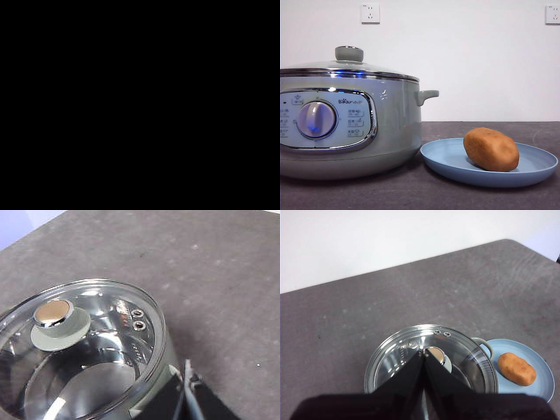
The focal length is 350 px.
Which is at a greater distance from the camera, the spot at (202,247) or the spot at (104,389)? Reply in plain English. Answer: That would be the spot at (202,247).
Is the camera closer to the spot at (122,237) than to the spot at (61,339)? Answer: no
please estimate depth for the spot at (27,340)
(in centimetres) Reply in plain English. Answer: The camera is 51.3cm from the spot at (27,340).
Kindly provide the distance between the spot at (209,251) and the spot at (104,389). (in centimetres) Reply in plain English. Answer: Around 38.6cm, point to point.
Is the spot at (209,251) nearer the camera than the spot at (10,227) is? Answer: yes
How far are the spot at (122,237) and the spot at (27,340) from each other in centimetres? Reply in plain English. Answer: My estimate is 43.0cm.
